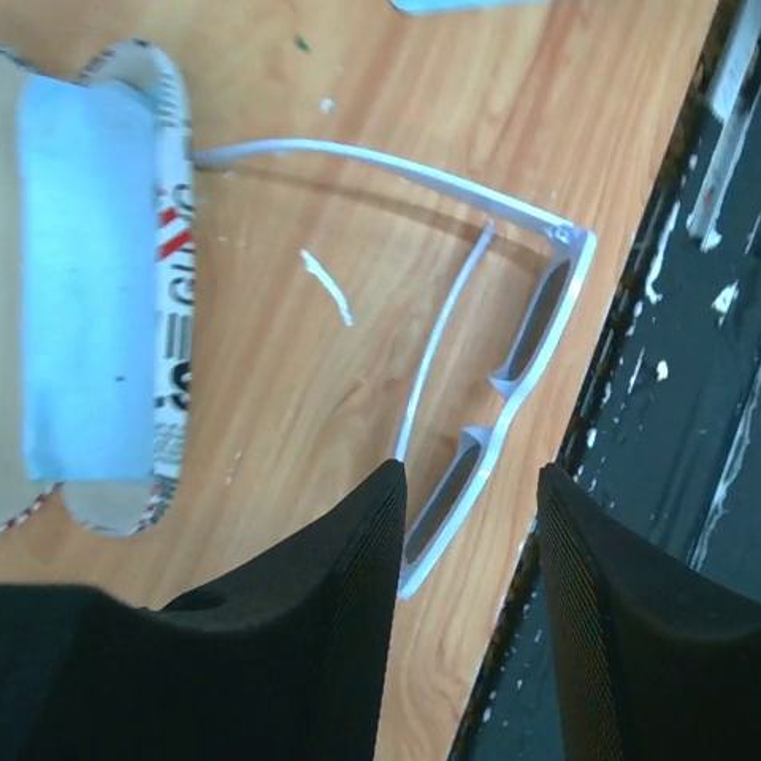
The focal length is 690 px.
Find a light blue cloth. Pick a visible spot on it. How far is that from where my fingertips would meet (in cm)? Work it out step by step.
Where the fingertips would meet: pixel (467, 472), depth: about 14.9 cm
Light blue cloth: pixel (86, 126), depth: about 23.1 cm
Ahead = object depth - fingertip depth = 23.1 - 14.9 = 8.2 cm
Right of the fingertips: about -13.0 cm
Down from the fingertips: about -10.8 cm
Total distance = sqrt(ahead^2 + right^2 + down^2) = sqrt(8.2^2 + (-13.0)^2 + (-10.8)^2) = 18.8 cm
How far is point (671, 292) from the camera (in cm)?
29.6
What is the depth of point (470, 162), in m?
0.279
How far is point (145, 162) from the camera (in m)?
0.230
